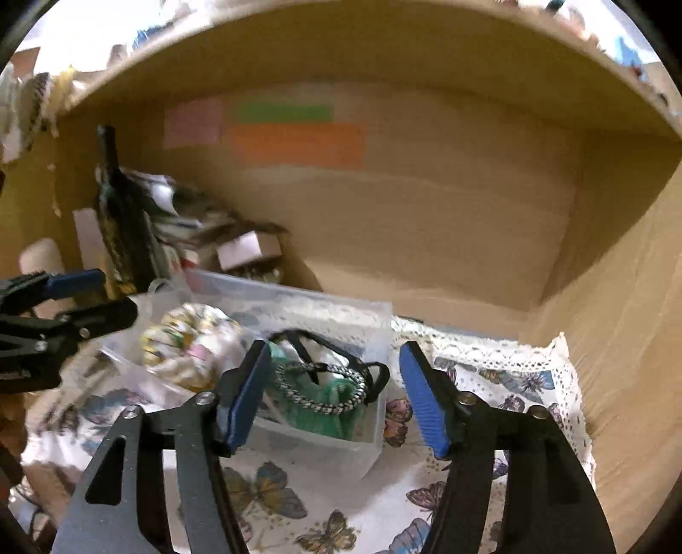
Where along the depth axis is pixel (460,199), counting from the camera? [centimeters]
31.0 centimeters or so.
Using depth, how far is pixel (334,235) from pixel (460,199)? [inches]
Roughly 7.5 inches.
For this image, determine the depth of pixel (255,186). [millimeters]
The depth is 381 millimeters.
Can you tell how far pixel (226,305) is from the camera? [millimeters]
The depth is 342 millimeters.
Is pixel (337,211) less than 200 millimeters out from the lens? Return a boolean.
false
